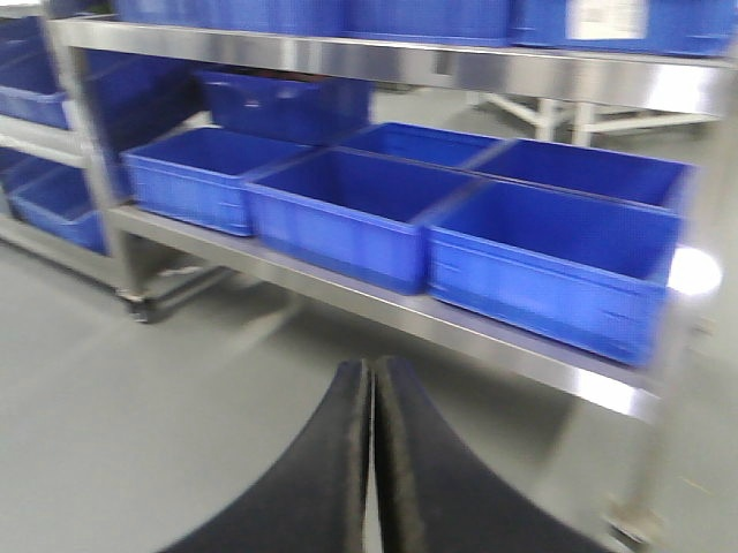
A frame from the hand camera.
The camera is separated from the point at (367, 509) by 1.18 m.
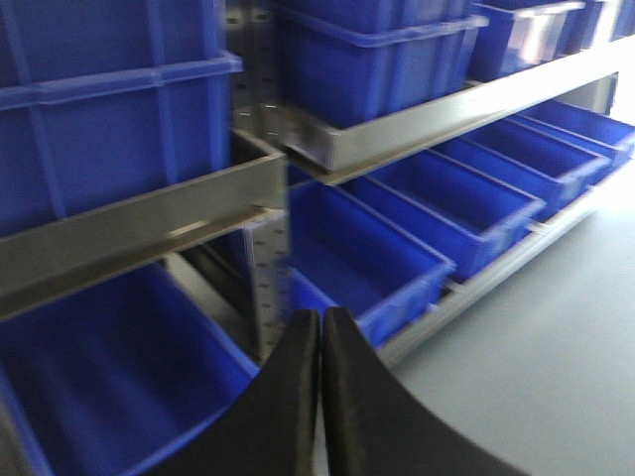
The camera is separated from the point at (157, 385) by 1.01 m.
